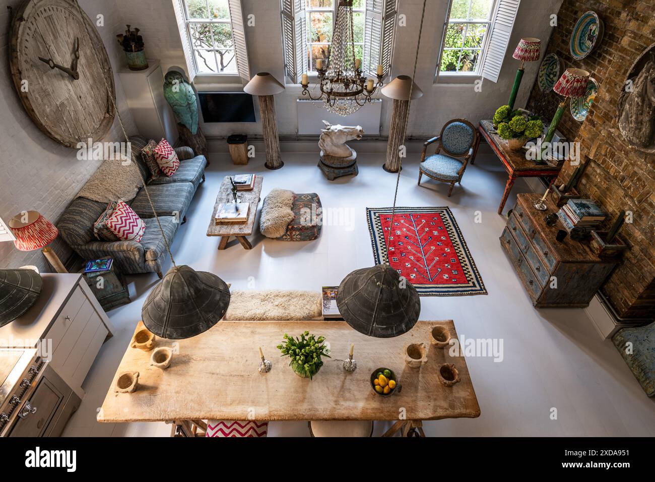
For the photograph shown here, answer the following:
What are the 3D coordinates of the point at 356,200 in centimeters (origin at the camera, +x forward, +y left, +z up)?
(614, -49, 66)

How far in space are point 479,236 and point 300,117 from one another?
3.76 meters

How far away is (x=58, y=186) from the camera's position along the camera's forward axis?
4492mm

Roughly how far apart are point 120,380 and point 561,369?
13.7 feet

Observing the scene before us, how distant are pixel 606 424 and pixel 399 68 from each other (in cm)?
561

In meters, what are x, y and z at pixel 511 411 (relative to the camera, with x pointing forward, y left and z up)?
(3.55, -1.75, -1.62)

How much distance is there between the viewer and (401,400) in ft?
9.37

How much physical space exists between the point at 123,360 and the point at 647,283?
4.88 metres

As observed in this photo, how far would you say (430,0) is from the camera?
18.9 ft

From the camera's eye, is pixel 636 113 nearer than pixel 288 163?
Yes

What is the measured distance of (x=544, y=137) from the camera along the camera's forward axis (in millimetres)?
5660

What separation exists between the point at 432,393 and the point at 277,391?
120cm

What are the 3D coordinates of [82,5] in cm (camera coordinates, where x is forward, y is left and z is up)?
(501, 329, 317)

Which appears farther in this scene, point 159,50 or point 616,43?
point 159,50

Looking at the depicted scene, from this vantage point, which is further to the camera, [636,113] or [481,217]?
[481,217]

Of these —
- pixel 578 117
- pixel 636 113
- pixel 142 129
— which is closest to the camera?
pixel 636 113

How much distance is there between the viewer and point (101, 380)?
148 inches

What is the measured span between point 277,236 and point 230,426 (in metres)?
2.77

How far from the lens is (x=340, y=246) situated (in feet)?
17.5

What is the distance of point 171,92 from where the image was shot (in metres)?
6.04

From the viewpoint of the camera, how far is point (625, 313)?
393cm

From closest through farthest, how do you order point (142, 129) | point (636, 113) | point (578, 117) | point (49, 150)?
point (636, 113), point (49, 150), point (578, 117), point (142, 129)

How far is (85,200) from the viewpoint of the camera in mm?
4711
